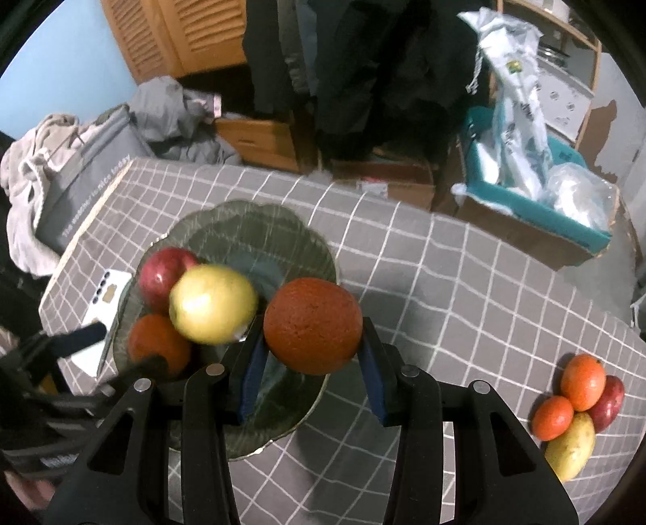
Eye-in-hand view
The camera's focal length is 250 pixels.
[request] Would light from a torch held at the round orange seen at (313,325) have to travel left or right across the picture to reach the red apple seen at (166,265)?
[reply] left
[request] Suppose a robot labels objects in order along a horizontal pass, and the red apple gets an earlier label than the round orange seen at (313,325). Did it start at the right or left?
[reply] left
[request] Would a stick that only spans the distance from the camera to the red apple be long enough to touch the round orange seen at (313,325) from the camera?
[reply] yes
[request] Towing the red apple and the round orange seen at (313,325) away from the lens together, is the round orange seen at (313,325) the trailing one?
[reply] yes
